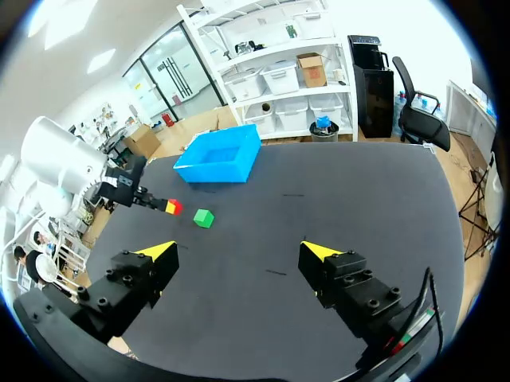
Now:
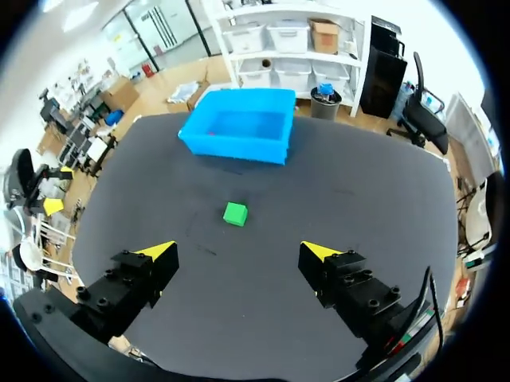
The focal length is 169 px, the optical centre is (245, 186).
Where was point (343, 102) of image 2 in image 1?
[341, 131]
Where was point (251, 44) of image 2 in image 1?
[250, 91]
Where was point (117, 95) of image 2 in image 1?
[140, 142]
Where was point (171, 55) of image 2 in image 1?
[189, 105]
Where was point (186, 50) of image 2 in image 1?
[202, 100]
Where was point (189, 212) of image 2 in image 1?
[177, 220]
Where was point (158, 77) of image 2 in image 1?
[178, 127]
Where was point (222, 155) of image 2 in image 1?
[205, 180]
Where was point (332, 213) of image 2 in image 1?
[280, 212]
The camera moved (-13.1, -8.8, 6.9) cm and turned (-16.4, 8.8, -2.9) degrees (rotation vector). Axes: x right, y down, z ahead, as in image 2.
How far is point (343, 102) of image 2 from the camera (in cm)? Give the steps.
Match in image 1: (341, 131)
Lens distortion: too large to triangulate
Depth by eye ≈ 116.5 cm
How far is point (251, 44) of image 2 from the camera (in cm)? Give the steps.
Match in image 1: (250, 91)
Lens distortion: too large to triangulate
Depth by eye ≈ 94.6 cm
